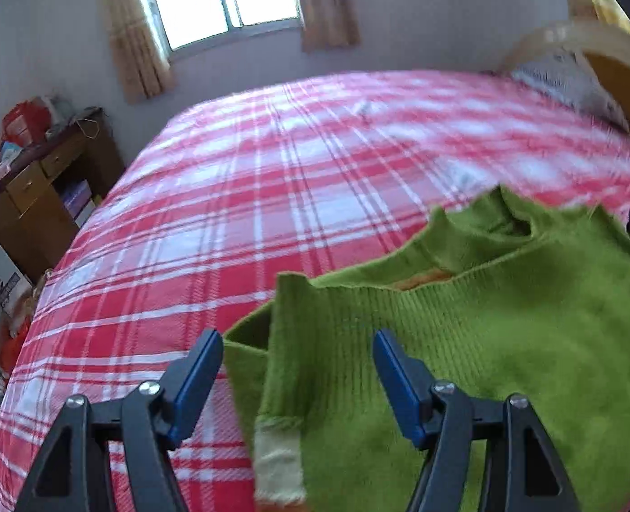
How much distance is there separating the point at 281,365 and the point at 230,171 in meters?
0.320

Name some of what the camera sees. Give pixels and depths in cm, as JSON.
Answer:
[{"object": "plaid bed", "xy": [303, 171], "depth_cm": 34.2}]

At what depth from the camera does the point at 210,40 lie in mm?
1333

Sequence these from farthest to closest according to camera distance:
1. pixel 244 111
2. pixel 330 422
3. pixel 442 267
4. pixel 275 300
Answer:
pixel 244 111 → pixel 442 267 → pixel 275 300 → pixel 330 422

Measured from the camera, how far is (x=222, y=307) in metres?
0.200

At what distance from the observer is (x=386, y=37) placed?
144.8 centimetres

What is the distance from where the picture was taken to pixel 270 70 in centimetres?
156.0

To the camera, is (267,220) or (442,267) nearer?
(442,267)

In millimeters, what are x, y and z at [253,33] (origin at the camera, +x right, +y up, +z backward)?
(-379, 1500, -1370)

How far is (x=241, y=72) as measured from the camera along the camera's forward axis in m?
1.533

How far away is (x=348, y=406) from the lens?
0.412ft

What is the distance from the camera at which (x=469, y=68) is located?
159.3 cm

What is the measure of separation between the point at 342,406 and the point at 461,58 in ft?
8.134

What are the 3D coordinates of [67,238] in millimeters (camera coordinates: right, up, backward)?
(-1324, 105, -1028)

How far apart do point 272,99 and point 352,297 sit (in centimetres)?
78.3

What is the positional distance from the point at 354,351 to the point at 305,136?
1.295ft

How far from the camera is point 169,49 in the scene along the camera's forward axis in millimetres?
1302

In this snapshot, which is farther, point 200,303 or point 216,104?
point 216,104
